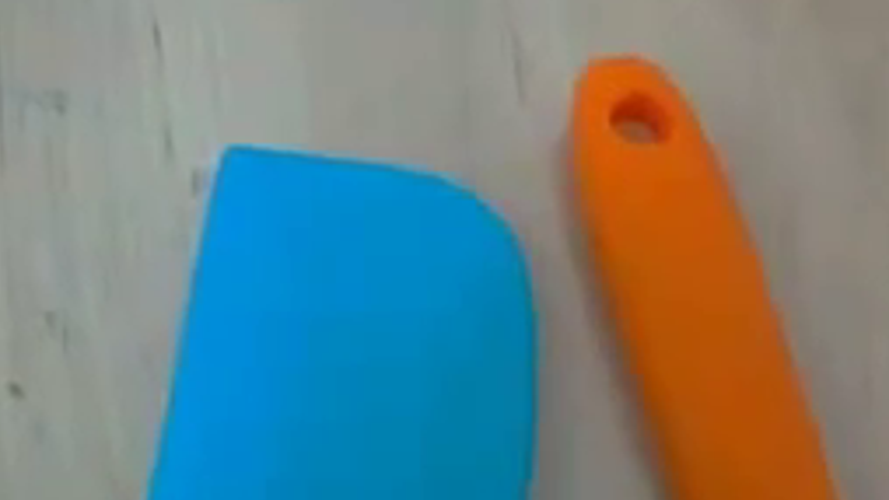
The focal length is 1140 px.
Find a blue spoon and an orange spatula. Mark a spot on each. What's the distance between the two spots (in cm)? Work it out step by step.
Blue spoon: pixel (351, 393), depth ≈ 11.8 cm
Orange spatula: pixel (670, 239), depth ≈ 12.2 cm
Difference in the image plane ≈ 3.8 cm
Depth difference = 12.2 - 11.8 = 0.4 cm
Straight-line distance = √(difference in the image plane² + depth difference²) = √(3.8² + 0.4²) = 3.8 cm
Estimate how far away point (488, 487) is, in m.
0.12
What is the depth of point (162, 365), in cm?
12.5
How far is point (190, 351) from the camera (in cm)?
12.0
